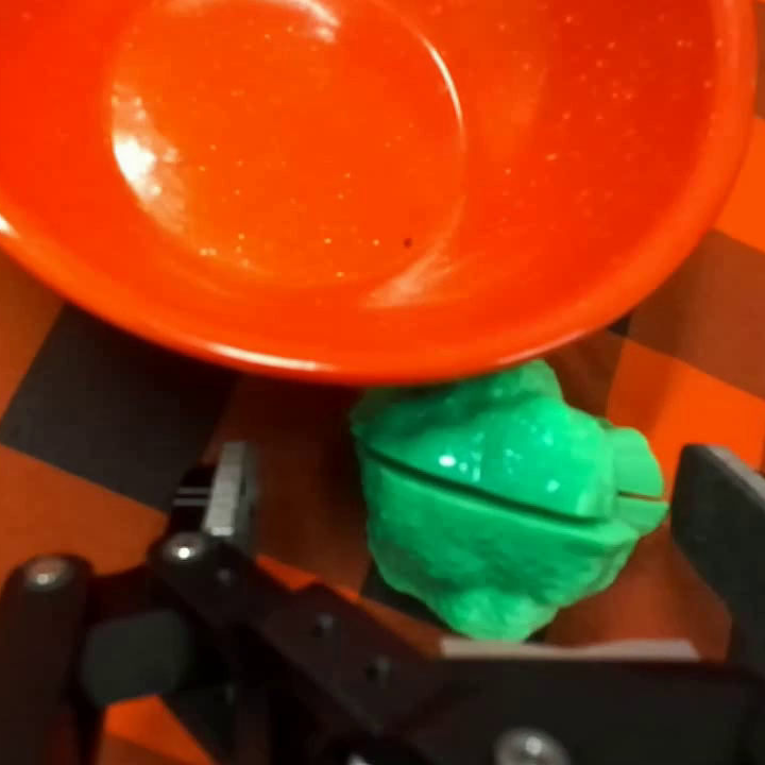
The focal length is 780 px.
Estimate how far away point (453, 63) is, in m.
0.20
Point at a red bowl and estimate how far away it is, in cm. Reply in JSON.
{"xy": [294, 160], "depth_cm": 18.6}
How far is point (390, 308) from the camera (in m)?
0.17
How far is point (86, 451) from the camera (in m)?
0.16
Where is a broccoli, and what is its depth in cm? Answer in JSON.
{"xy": [497, 510], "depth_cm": 12.4}
